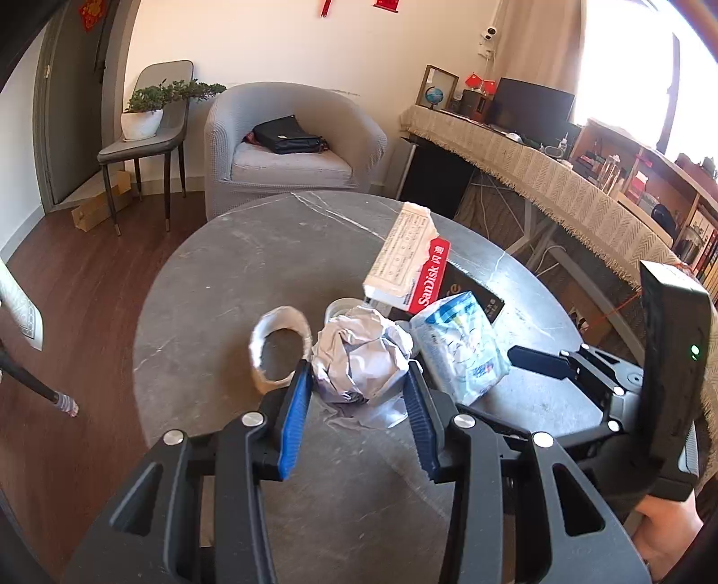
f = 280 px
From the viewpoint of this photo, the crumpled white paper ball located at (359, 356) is 11.6 centimeters away.
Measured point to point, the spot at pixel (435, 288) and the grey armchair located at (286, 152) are 108.6 centimeters apart.
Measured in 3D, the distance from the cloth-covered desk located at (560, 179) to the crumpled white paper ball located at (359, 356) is 96.1 centimeters.
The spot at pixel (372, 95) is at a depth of 131.5 centimeters.
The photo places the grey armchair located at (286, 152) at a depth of 103.2 centimeters.
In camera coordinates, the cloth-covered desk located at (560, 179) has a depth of 66.3 centimeters.
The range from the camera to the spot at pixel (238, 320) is 19.1 centimeters.
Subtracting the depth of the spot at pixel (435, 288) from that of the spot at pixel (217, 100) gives 59.0 centimeters.
